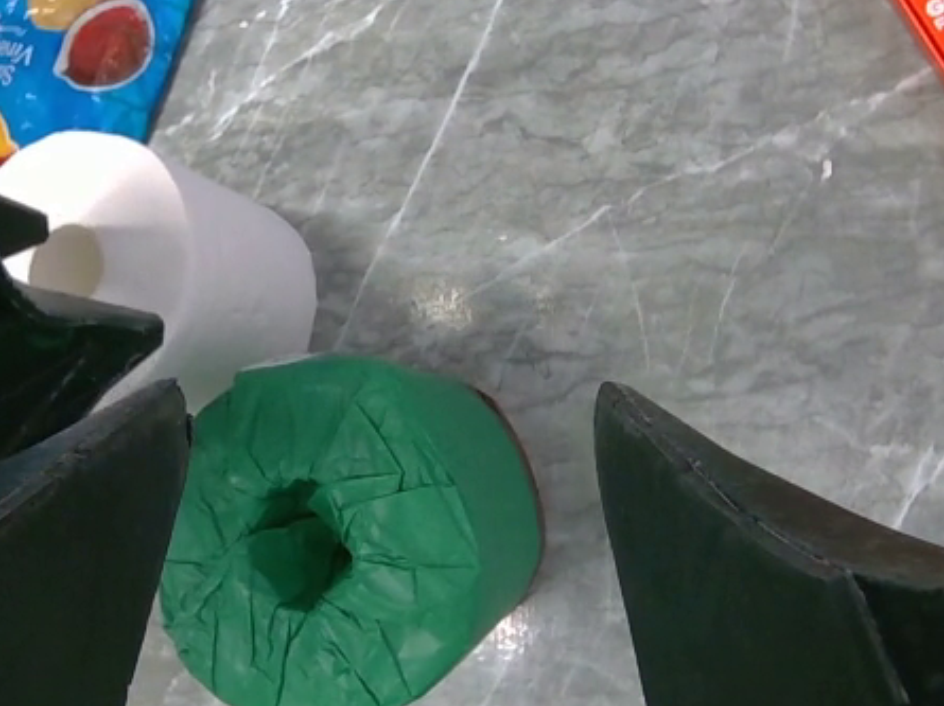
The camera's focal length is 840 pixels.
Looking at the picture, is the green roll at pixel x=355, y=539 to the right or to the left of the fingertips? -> left
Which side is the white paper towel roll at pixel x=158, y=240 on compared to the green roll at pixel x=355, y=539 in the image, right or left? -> left
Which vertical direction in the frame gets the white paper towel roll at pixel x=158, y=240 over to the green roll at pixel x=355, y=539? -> down
